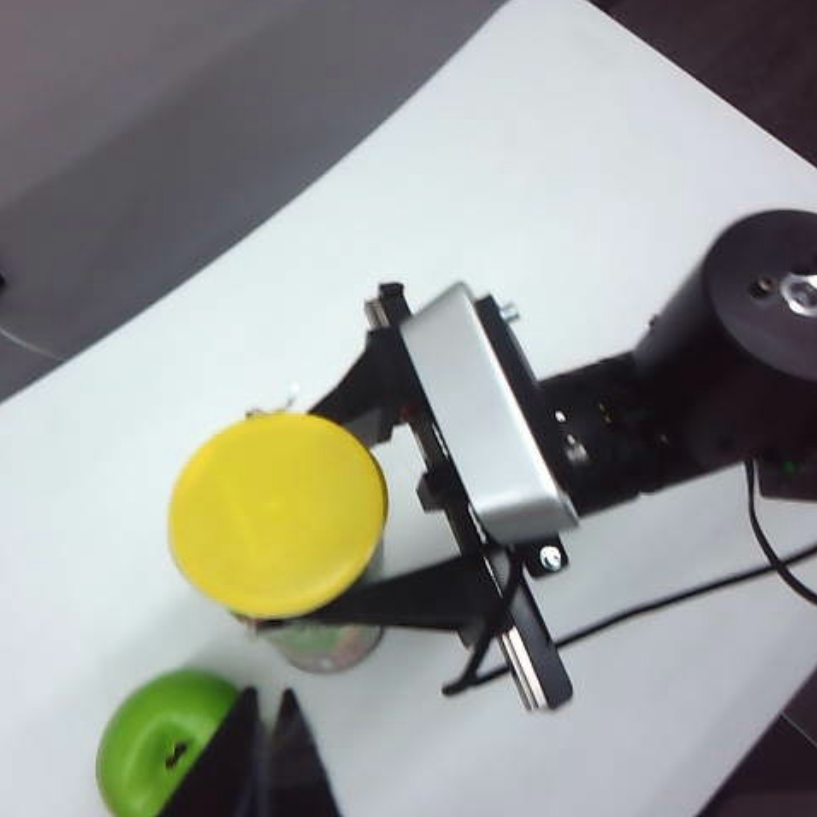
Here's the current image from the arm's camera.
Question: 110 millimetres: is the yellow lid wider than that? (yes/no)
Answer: no

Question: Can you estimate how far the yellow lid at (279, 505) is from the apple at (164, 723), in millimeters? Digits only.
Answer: 170

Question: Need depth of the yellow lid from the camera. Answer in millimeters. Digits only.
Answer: 260

